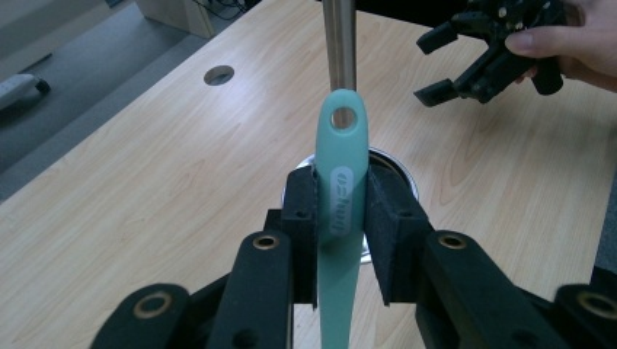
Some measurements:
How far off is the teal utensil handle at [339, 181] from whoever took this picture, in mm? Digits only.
103

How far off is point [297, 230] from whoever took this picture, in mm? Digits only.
78

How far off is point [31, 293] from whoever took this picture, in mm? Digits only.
333

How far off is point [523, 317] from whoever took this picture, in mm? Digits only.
50

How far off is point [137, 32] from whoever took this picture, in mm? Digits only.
1813

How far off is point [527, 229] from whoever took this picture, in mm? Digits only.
304

